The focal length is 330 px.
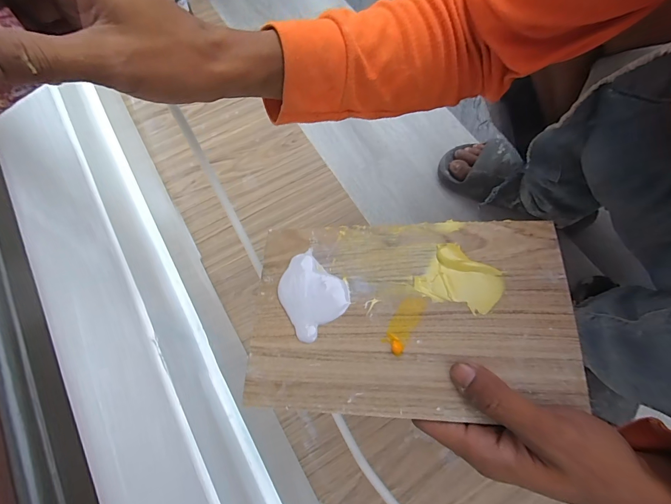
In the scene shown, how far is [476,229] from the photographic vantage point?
0.28 m

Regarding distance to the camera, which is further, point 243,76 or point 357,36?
point 357,36

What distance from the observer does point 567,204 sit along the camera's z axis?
0.59 meters

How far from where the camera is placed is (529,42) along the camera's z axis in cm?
27.6

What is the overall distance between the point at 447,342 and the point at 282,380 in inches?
5.04

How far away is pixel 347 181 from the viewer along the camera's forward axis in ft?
2.27

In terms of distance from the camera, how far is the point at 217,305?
1.952ft

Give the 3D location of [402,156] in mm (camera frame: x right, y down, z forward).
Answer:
(141, -204, 713)

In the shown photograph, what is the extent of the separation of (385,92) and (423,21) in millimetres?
61

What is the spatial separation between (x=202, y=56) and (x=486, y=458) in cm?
31.1

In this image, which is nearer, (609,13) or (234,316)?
(609,13)

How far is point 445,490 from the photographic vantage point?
19.72 inches

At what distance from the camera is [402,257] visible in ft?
0.92

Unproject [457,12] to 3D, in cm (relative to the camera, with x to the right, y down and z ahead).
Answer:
(10.3, -20.3, 28.6)

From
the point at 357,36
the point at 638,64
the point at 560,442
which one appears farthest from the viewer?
the point at 638,64

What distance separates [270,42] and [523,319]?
0.27 m

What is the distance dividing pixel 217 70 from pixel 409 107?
18.8 cm

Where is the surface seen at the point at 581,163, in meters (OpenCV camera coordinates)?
(0.346, -0.124, 0.474)

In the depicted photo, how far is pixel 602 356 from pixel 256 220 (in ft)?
1.86

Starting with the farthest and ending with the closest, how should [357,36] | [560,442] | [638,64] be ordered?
[638,64] > [357,36] > [560,442]

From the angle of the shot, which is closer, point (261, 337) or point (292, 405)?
point (292, 405)

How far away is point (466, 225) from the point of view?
284 millimetres

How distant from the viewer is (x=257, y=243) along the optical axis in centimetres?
63.1
